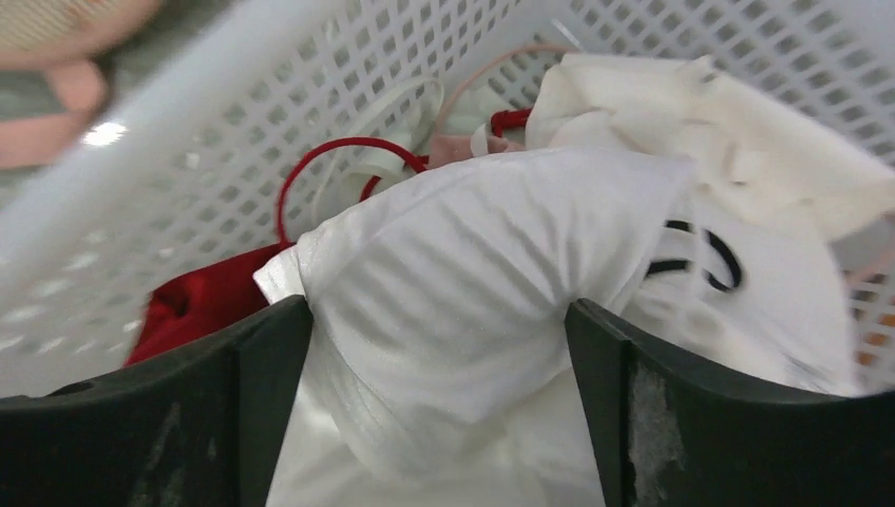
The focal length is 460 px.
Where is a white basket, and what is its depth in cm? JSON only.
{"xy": [150, 205], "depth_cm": 13.7}
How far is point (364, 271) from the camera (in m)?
0.13
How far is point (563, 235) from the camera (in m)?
0.14
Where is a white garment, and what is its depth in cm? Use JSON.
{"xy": [449, 268], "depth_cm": 13.2}
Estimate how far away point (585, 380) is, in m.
0.13
